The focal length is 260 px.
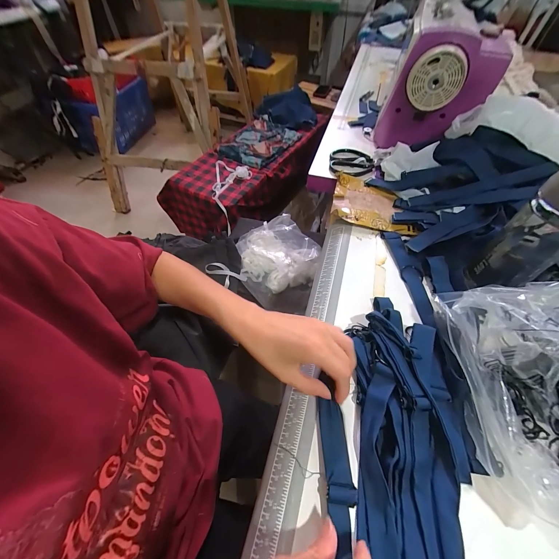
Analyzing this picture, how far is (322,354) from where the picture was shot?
9.87 inches

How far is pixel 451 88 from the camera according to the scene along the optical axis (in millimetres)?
484

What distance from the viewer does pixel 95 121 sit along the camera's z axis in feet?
4.227

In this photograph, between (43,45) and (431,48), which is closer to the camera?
(431,48)

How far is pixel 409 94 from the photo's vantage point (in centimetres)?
50.6

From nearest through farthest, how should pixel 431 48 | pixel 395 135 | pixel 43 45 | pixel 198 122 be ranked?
pixel 431 48, pixel 395 135, pixel 198 122, pixel 43 45

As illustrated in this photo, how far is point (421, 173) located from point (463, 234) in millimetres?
156

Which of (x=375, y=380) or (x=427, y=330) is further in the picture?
(x=427, y=330)

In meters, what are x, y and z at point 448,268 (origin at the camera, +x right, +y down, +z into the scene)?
(0.261, -0.017, 0.400)

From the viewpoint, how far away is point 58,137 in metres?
1.979

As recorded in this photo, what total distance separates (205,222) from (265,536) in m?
1.056

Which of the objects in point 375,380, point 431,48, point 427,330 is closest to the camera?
point 375,380

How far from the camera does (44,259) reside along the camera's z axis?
0.667 ft

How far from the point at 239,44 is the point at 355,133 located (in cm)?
179.3

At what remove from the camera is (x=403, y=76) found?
51.3cm

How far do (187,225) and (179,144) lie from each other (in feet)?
4.652

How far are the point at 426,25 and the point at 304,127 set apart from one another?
893 millimetres

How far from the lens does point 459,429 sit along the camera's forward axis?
0.281 meters

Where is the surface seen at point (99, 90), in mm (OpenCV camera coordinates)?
(-816, -857, 1176)

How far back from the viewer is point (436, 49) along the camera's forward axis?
0.461 metres

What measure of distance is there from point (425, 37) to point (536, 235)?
0.410 meters

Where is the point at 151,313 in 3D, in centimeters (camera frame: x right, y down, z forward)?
(-17.7, 4.7, 36.1)
